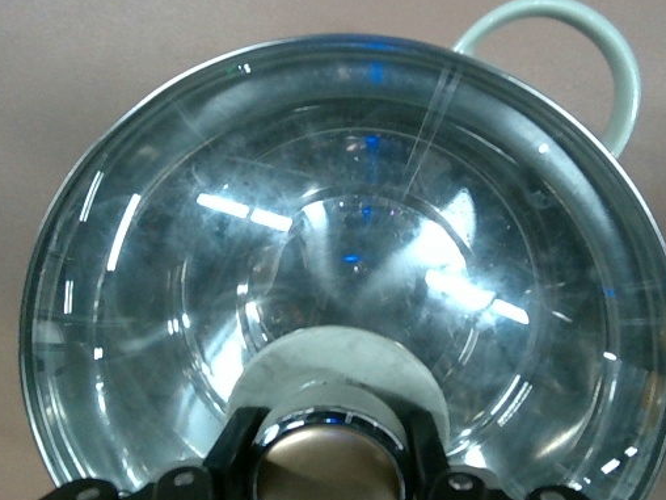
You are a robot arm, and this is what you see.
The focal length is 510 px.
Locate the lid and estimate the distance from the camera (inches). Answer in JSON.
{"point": [337, 231], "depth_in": 9.6}
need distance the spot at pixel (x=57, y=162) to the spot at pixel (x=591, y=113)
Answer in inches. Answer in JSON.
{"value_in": 12.5}
